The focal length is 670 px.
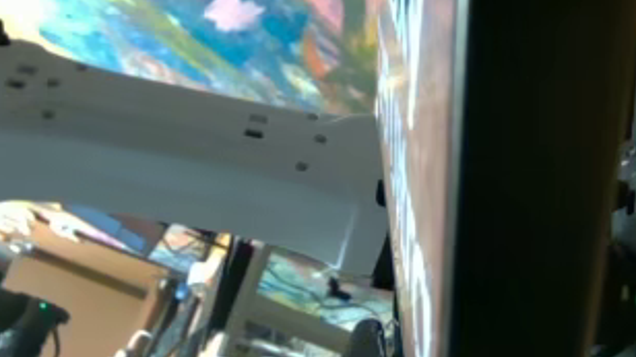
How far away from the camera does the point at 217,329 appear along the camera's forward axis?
147.5 centimetres

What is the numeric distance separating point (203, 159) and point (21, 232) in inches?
158.63

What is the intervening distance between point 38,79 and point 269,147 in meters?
0.101

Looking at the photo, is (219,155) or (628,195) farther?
(628,195)

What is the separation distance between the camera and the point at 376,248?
29.6 cm

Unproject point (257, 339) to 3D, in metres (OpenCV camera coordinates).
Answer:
(-0.127, 0.350, 1.537)

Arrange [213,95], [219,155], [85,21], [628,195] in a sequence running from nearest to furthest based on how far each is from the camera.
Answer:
[219,155]
[213,95]
[628,195]
[85,21]

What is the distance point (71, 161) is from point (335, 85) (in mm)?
1152

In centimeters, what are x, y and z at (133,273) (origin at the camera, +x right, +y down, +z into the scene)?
(-100.2, 51.3, 390.4)

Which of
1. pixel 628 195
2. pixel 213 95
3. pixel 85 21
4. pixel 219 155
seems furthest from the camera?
pixel 85 21

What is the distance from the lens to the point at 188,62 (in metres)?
1.536

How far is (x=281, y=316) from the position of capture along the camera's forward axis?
1.635 metres

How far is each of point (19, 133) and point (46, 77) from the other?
0.030 m

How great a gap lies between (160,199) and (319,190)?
6.9 centimetres

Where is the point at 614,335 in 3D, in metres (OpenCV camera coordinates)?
(0.150, 0.079, 0.331)

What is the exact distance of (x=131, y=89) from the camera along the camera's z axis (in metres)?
0.302

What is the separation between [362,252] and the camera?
30.0cm

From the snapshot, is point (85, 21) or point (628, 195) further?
point (85, 21)

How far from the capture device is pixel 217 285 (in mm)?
1515

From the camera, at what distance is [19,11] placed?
1.602 meters

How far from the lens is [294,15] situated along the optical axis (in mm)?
1251

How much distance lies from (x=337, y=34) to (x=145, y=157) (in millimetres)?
1006
